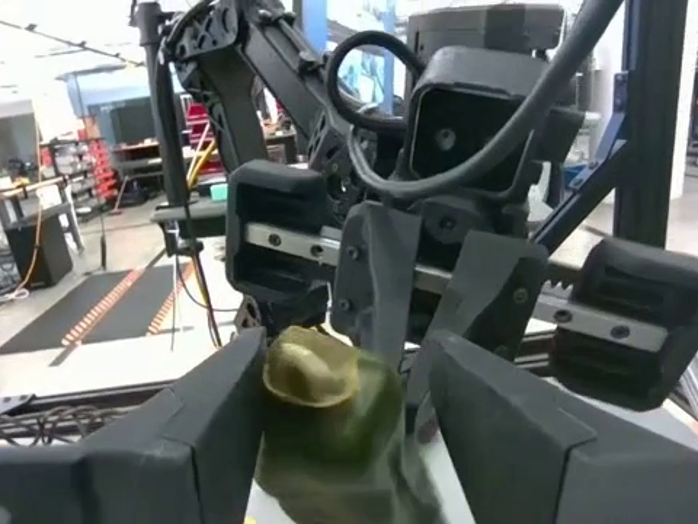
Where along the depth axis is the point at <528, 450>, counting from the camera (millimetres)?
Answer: 69 mm
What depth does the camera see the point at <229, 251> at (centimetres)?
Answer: 21.6 cm
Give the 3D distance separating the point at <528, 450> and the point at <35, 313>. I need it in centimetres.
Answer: 375.5 cm
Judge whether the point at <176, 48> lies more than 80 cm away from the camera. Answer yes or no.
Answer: no
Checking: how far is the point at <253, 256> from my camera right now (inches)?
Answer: 8.7 in
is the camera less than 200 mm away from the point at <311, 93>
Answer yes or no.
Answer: no
